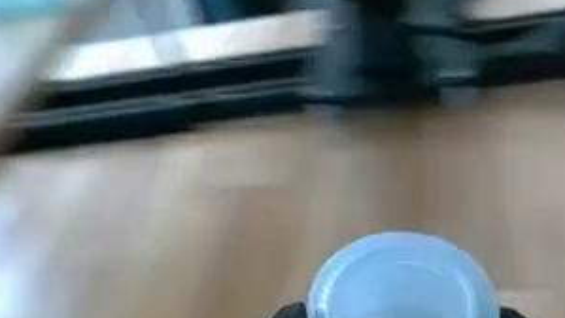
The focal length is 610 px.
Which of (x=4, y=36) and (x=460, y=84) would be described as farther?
(x=460, y=84)

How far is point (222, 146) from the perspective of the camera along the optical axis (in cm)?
51.6

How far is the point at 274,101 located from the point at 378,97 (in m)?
0.09

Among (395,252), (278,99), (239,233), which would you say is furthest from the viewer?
(278,99)

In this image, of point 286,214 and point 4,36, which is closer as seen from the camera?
point 4,36

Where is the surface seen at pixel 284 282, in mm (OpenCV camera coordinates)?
(2, 77, 376)

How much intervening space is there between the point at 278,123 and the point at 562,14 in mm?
240

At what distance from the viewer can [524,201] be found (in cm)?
37.6

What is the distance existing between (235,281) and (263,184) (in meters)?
0.09

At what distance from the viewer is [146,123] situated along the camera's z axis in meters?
0.55

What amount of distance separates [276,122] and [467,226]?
0.21 metres

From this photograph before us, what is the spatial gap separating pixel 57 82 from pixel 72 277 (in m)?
0.27

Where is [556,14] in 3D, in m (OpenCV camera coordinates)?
(0.214, -0.113, 0.470)

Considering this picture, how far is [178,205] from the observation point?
0.47 metres

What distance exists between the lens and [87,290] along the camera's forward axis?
0.42m

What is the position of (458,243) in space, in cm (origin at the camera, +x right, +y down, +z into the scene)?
(10.8, 5.1, 36.3)

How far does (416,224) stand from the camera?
385mm

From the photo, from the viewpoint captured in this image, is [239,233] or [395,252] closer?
[395,252]

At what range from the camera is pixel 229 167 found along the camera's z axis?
19.24 inches

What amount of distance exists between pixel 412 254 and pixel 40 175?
1.652 ft

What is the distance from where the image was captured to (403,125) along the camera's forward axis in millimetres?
473

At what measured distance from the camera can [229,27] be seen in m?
0.67

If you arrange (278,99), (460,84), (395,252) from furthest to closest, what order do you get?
(278,99), (460,84), (395,252)
